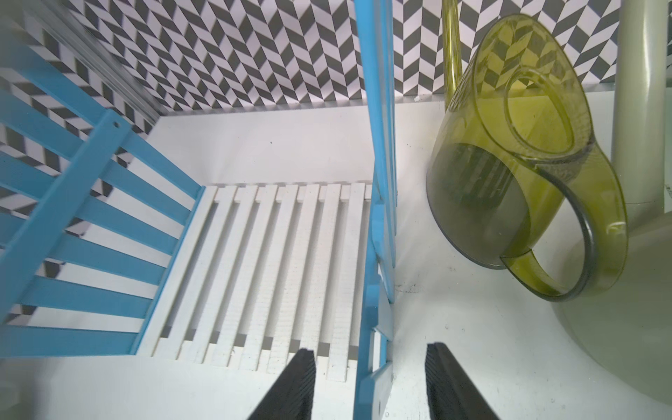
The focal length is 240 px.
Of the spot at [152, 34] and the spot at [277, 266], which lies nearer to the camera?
spot at [277, 266]

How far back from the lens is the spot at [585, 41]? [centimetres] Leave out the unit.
31.6

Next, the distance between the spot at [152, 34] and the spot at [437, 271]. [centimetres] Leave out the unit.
54.3

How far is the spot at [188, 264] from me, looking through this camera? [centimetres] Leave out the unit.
30.8

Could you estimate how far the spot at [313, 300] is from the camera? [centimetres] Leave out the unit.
26.6

